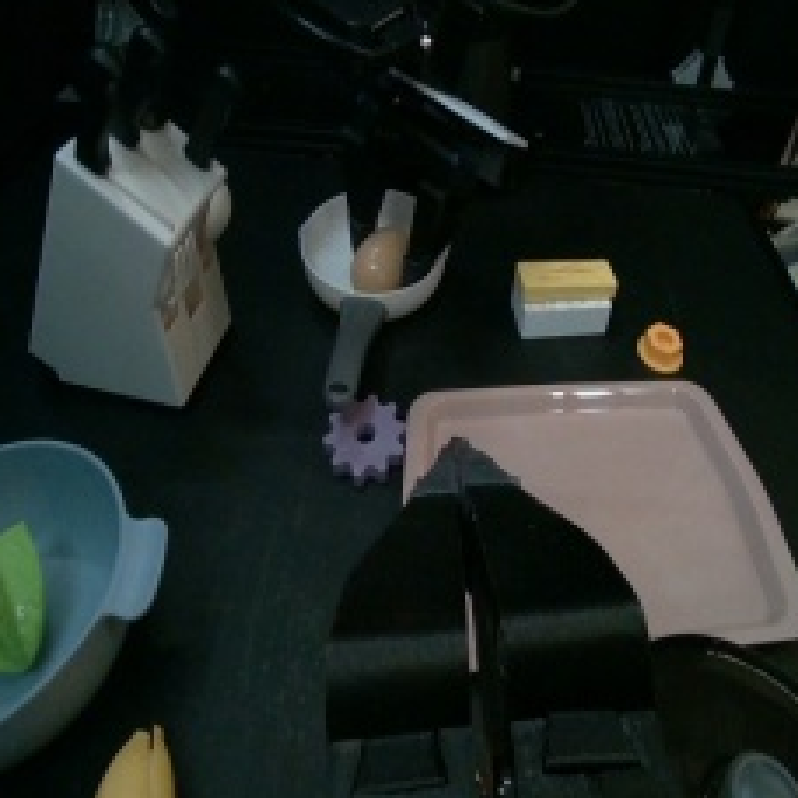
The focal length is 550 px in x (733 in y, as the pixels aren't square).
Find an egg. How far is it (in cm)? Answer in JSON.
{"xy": [379, 260], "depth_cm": 38.6}
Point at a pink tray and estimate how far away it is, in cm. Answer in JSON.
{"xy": [610, 498], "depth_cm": 33.3}
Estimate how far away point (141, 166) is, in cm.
29.8
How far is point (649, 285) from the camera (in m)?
0.456
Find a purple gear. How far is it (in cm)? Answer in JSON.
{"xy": [372, 439], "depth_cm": 35.0}
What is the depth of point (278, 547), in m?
0.305
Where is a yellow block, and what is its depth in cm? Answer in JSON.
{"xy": [568, 292], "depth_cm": 40.1}
